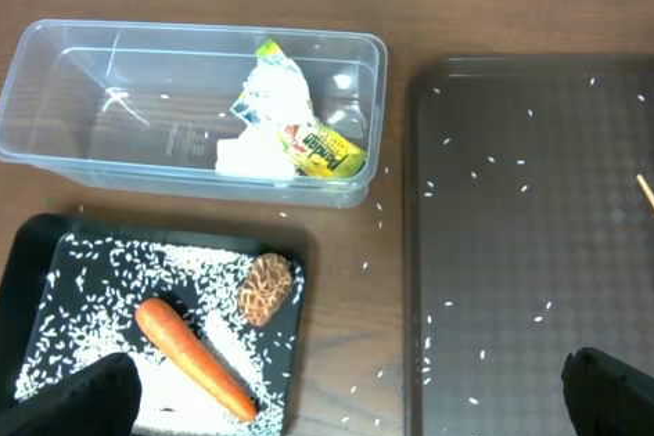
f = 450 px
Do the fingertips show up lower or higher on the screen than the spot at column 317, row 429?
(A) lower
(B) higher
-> B
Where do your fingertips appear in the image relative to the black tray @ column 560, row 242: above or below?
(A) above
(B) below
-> B
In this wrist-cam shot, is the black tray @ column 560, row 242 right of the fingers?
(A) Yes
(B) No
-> A
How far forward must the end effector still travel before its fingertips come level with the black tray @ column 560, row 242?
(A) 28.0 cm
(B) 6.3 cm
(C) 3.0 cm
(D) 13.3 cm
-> A
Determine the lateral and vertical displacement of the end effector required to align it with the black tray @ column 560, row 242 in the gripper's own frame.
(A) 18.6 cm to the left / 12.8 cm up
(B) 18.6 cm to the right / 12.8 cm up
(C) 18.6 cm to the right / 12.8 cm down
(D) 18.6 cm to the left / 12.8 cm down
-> C
